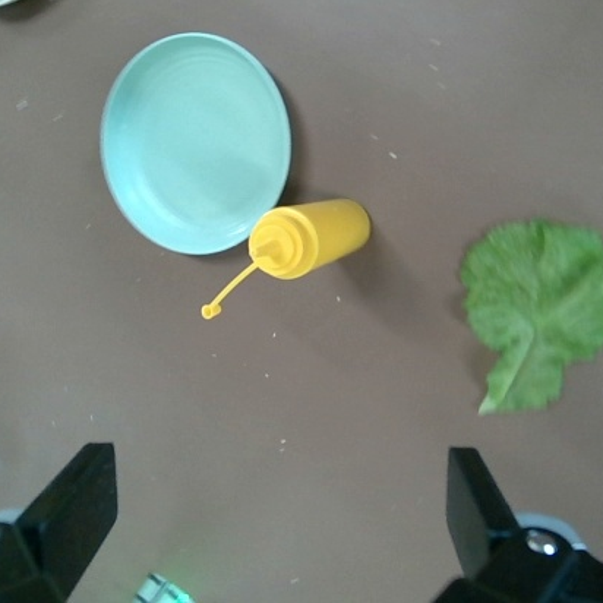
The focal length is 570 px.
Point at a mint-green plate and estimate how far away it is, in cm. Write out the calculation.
Location: (195, 145)
Edge pixels: (196, 34), (196, 253)
Apparent size = 253 - 34 = 219 px
Actual size ~ 19.7 cm
Depth = focal length * actual size / apparent size = 570 * 19.7 / 219 = 51.3 cm
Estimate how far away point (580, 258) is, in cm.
42.8
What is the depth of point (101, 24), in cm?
55.9
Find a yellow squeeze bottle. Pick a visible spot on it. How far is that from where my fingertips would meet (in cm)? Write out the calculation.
Where the fingertips would meet: pixel (287, 460), depth ~ 16.4 cm
Yellow squeeze bottle: pixel (296, 237), depth ~ 35.6 cm
Ahead = object depth - fingertip depth = 35.6 - 16.4 = 19.2 cm
Right of the fingertips ~ -0.7 cm
Down from the fingertips ~ -7.0 cm
Distance = sqrt(ahead**2 + right**2 + down**2) = sqrt(19.2**2 + (-0.7)**2 + (-7.0)**2) = 20.4 cm
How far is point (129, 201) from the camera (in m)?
0.554
